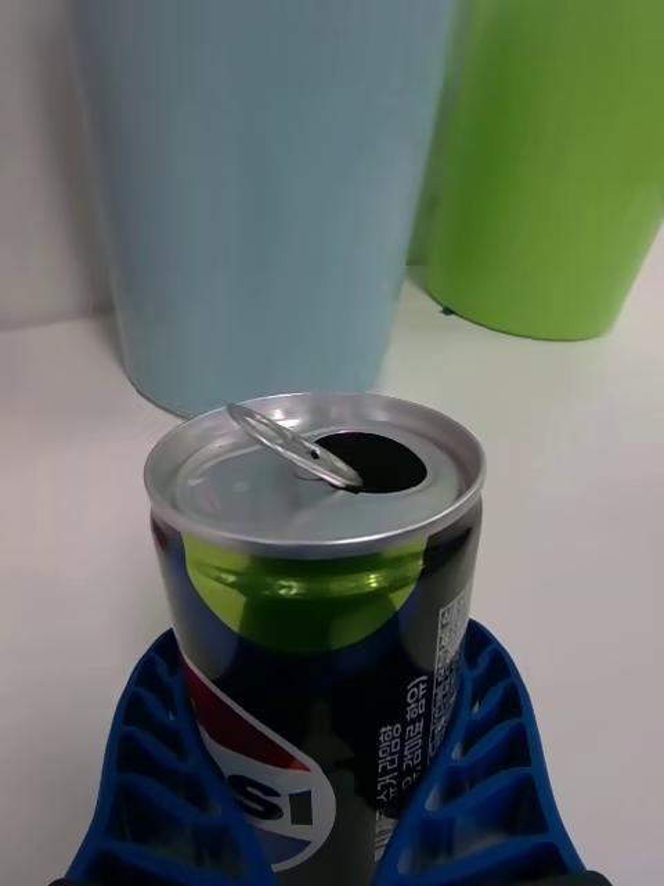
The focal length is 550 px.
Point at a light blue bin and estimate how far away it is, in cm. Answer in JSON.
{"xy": [249, 198], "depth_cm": 19.8}
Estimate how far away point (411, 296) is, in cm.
40.8
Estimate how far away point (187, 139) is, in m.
0.19
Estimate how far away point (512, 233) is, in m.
0.34
